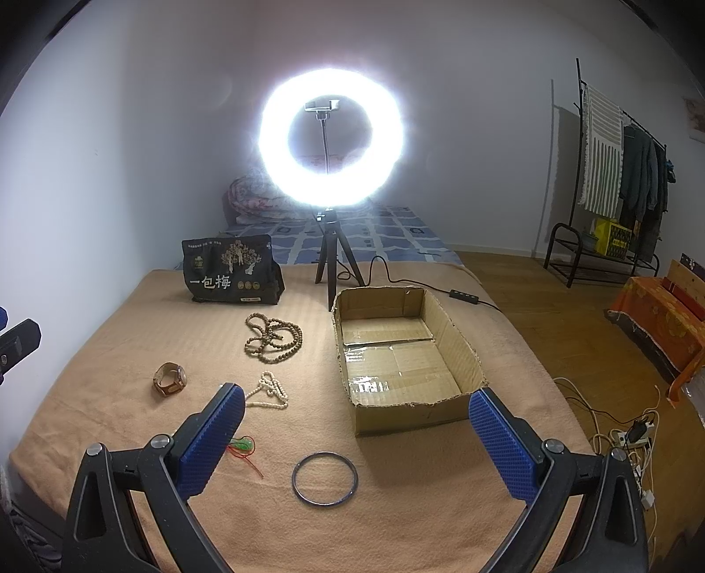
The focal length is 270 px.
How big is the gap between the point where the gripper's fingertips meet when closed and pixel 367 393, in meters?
0.231

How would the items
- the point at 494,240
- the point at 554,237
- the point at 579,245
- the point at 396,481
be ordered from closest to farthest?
the point at 396,481 < the point at 579,245 < the point at 554,237 < the point at 494,240

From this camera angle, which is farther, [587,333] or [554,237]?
[554,237]

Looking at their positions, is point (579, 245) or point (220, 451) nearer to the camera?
point (220, 451)

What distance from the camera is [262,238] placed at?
0.505 m

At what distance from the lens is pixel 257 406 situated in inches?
12.89

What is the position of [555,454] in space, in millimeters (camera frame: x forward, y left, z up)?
(56, -61, -45)

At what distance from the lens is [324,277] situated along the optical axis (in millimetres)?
675

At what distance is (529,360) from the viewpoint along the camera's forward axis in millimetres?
403

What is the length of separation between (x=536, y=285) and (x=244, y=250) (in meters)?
1.627

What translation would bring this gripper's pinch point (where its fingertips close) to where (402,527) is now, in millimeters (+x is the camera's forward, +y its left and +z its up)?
(67, -45, -179)

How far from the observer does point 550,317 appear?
1111mm

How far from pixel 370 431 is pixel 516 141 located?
6.773 feet

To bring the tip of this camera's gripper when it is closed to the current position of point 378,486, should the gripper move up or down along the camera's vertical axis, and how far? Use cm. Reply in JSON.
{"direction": "down", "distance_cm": 15.2}

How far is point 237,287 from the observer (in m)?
0.539

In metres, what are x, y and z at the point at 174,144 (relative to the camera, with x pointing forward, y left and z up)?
(0.682, 0.648, 0.581)

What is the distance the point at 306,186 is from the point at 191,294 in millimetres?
392

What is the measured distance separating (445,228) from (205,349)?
174.7 centimetres

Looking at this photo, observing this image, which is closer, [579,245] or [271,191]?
[271,191]

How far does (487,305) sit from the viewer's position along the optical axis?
563mm

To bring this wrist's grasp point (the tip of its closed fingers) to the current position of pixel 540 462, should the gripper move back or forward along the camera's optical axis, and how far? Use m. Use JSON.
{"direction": "back", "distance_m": 0.074}

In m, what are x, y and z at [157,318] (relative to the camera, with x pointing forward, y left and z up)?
(0.493, 0.443, -0.028)

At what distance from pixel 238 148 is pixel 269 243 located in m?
1.138

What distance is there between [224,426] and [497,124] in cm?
208.3

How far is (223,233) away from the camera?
45.26 inches

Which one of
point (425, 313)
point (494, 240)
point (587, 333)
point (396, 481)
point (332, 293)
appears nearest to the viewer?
point (396, 481)

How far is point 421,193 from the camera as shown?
1653 mm
